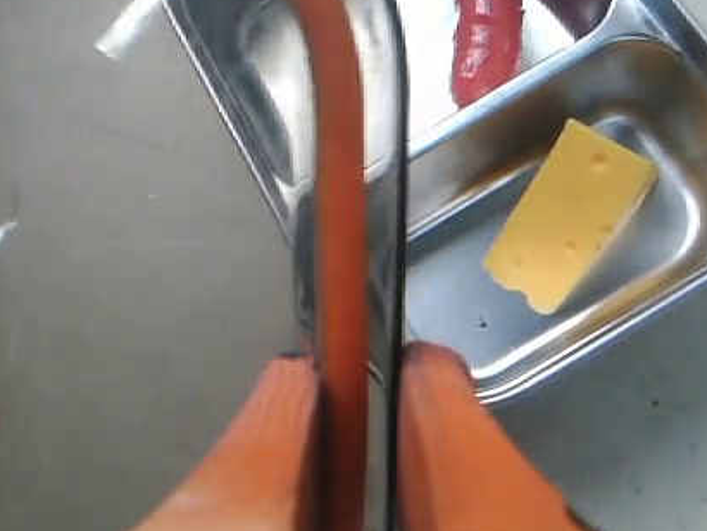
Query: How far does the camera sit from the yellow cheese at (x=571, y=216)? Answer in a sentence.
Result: The yellow cheese at (x=571, y=216) has a depth from the camera of 30cm.
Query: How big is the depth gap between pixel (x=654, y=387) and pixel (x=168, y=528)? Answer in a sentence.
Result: Seen from the camera, pixel (x=654, y=387) lies further off than pixel (x=168, y=528) by about 23cm.
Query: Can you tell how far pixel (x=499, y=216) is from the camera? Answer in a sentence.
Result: Pixel (x=499, y=216) lies at roughly 33cm from the camera.
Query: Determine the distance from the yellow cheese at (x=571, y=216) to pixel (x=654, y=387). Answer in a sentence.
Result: Between the yellow cheese at (x=571, y=216) and pixel (x=654, y=387), the distance is 7cm.
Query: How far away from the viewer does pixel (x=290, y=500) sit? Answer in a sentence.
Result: In this image, the depth of pixel (x=290, y=500) is roughly 8cm.
